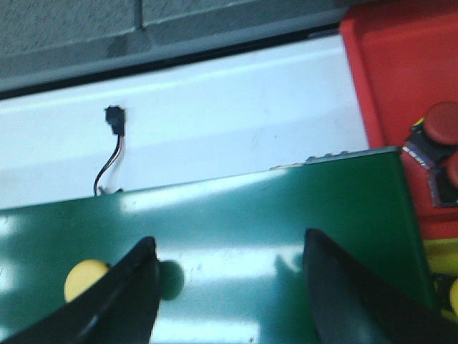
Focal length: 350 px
Reading this image like a line of Arabic text, which would you reach first, the yellow button @ [94, 271] or the red cap @ [441, 118]? Answer in JSON. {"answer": "the red cap"}
To put a marker next to the black connector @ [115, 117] on the side farthest from the red cap @ [441, 118], should it go on the left or right of the black connector in the photo? Answer in JSON. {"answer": "left"}
To set a sponge in the opposite half of the image from the black connector, should the robot put it in the left or right half? Answer in JSON. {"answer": "right"}
Which direction should the black connector be pushed, away from the camera or toward the camera, so it ends up the same distance from the lens as the red cap @ [441, 118]? Answer in JSON. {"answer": "toward the camera"}
Suppose a depth-based mist overlay is applied to the picture. Which of the yellow button @ [94, 271] or the black connector would be hidden more by the mist? Answer in JSON. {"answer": "the black connector"}
